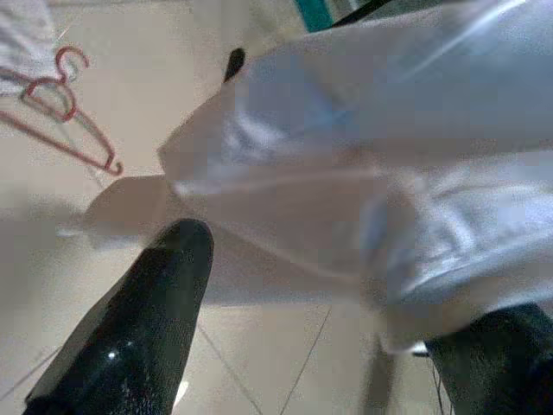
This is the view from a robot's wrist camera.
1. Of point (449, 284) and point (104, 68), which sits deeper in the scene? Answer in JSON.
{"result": "point (104, 68)"}
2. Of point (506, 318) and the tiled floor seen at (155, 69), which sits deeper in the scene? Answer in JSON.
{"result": "tiled floor seen at (155, 69)"}
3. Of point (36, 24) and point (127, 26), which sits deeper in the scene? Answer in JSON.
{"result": "point (127, 26)"}
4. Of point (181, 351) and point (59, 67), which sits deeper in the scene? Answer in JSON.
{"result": "point (59, 67)"}
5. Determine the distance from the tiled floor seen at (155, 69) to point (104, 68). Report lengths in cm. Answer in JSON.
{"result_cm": 13}
